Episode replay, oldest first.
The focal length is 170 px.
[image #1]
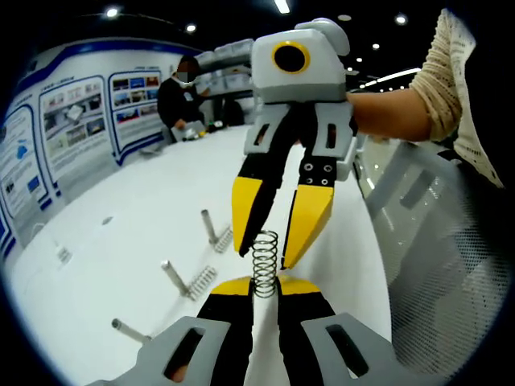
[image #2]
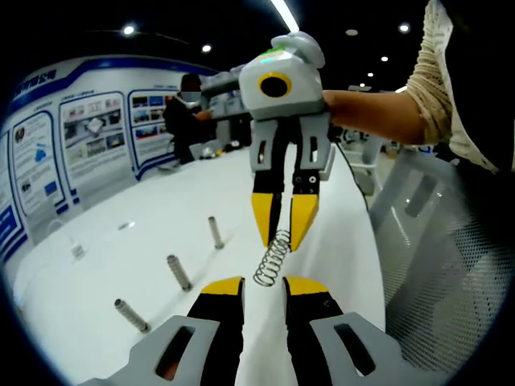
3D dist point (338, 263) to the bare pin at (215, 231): 0.19 m
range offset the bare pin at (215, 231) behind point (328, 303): 0.20 m
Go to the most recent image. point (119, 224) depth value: 0.39 m
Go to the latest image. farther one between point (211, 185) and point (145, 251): point (211, 185)
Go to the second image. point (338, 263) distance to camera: 0.21 m
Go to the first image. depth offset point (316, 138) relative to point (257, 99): -1.95 m
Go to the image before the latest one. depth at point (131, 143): 1.70 m
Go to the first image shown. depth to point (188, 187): 0.44 m
